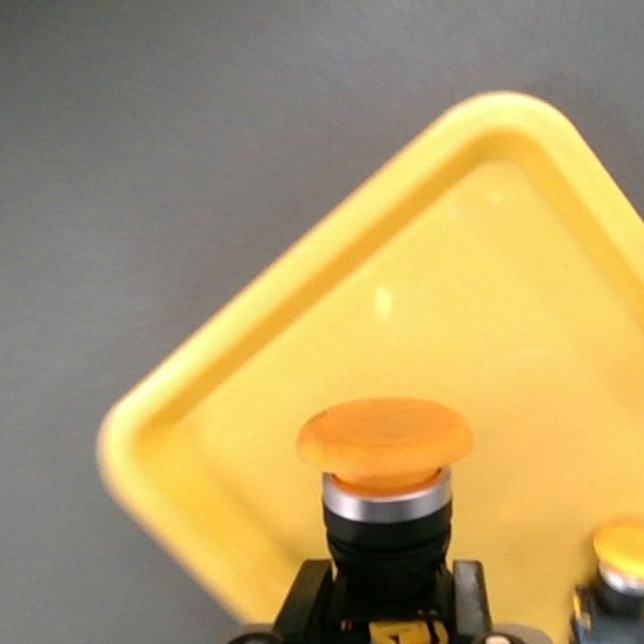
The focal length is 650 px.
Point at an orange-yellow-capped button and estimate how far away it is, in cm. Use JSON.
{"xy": [384, 444], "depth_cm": 13.3}
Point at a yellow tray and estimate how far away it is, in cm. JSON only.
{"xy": [488, 281], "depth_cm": 30.5}
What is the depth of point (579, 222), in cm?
28.8
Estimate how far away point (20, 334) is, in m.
0.326
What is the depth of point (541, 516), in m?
0.338
